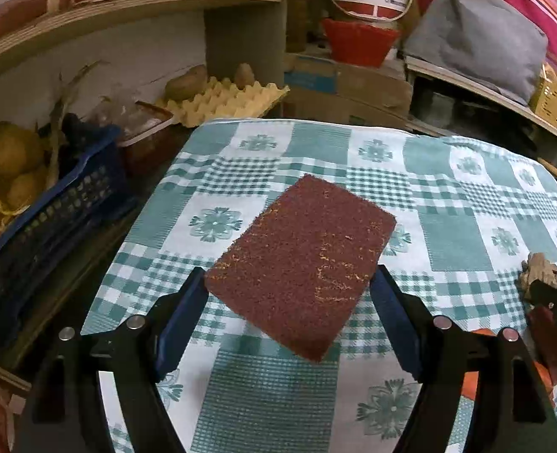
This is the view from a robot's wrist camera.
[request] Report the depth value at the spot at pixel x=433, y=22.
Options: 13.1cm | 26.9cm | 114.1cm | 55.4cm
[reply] 55.4cm
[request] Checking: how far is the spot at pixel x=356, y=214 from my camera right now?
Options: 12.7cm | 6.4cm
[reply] 12.7cm
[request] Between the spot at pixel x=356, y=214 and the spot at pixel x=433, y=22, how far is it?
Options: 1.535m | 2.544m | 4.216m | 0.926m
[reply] 0.926m
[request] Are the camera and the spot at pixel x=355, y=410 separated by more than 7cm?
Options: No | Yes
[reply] Yes
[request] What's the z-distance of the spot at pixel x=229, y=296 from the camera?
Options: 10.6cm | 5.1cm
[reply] 10.6cm
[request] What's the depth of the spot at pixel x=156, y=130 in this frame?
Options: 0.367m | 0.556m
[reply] 0.367m
